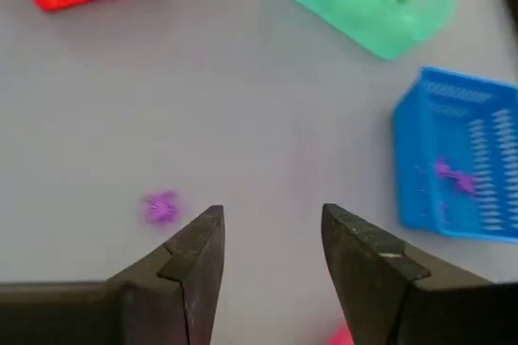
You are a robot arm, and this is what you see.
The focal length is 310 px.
1. Suppose the image is mirrored so that its left and right trade places. Is the purple trinket then on the right or left side?
right
2. After a horizontal flip (left swapped with right), which half of the image would the purple trinket be in, left or right?
right
